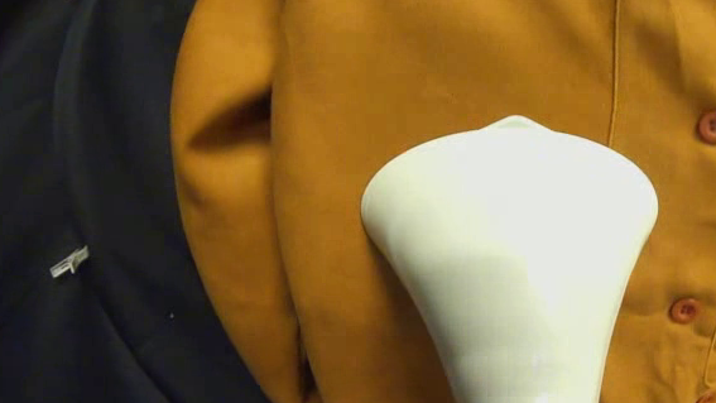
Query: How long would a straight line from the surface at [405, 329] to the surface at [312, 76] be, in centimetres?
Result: About 12.3 centimetres.
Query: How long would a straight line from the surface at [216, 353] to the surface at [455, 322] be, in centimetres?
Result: About 84.3 centimetres.
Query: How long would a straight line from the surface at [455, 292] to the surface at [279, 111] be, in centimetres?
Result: About 10.5 centimetres.
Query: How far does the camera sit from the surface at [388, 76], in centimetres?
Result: It's roughly 14.4 centimetres from the lens.
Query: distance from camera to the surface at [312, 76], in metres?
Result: The camera is 0.150 metres from the surface at [312, 76].
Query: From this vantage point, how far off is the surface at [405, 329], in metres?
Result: About 0.170 metres from the camera.
